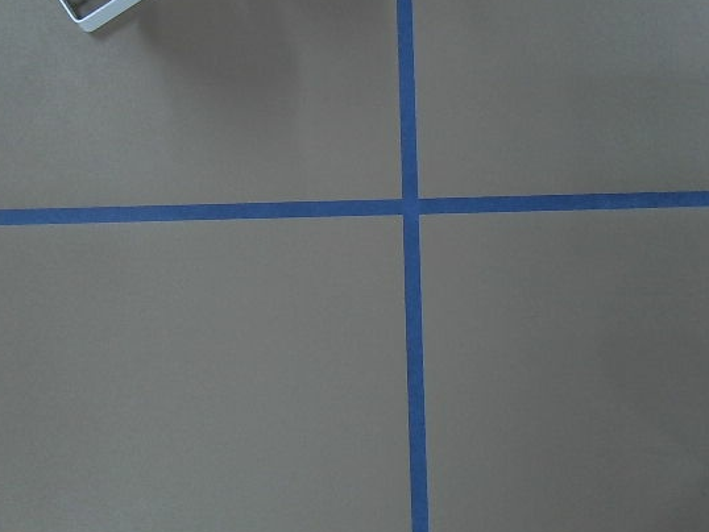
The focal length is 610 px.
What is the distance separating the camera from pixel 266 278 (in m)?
0.376

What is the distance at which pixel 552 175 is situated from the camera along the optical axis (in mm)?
374

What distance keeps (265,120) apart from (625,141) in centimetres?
22.3

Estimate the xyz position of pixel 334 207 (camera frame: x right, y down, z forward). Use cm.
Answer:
(-1.3, -3.6, 37.7)

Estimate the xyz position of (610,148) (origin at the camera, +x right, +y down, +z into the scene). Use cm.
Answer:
(15.7, -7.2, 37.3)

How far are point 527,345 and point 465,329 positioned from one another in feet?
0.125

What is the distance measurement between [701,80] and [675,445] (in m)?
0.223

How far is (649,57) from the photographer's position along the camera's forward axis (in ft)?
1.235

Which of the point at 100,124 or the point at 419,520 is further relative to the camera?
the point at 100,124

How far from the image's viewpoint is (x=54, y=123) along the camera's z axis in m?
0.388

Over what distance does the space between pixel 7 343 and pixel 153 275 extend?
0.099 metres

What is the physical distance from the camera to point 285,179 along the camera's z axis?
380 mm

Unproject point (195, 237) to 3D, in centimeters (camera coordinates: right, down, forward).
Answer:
(-9.8, -1.8, 38.0)

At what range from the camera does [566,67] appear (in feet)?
1.240

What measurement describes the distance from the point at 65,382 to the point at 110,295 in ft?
0.194

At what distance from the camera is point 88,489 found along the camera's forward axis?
14.67 inches

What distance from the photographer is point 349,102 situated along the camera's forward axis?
0.381m

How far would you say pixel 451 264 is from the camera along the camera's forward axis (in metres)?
0.372

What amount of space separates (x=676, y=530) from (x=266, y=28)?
0.393m
